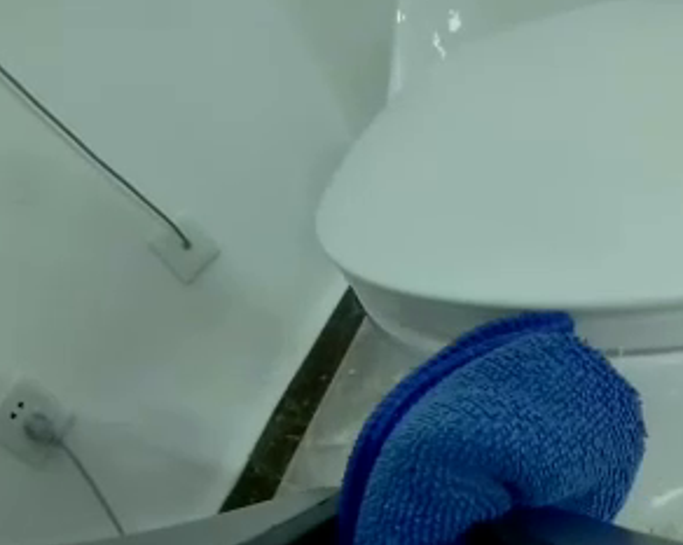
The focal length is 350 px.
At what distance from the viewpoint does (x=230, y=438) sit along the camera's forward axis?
0.571 m

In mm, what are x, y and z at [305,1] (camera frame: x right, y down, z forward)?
(-109, -673, 792)

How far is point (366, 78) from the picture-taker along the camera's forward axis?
2.833 ft

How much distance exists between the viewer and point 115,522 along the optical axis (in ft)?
1.341

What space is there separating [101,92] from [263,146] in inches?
12.71

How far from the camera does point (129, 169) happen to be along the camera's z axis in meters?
0.542

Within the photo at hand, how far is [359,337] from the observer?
0.808 meters

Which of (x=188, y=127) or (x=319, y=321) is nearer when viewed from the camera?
(x=188, y=127)

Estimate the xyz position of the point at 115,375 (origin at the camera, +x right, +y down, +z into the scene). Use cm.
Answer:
(-33.6, 14.1, 47.5)

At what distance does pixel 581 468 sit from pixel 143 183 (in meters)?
0.652

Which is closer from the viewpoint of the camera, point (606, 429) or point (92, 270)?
point (606, 429)

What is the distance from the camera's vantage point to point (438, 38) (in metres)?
0.397

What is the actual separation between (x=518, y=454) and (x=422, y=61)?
0.452m

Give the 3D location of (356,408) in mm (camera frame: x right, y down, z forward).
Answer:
(25, 258, 642)

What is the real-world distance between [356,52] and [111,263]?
0.723m

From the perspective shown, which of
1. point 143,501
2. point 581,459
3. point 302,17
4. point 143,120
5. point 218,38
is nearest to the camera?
point 581,459

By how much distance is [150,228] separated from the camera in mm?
555

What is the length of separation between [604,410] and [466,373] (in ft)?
0.124

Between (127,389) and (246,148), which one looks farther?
(246,148)

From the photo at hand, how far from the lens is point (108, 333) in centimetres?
48.1

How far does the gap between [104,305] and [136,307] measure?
4.9 cm

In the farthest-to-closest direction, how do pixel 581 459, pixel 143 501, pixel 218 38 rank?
1. pixel 218 38
2. pixel 143 501
3. pixel 581 459

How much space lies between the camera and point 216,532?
0.067m
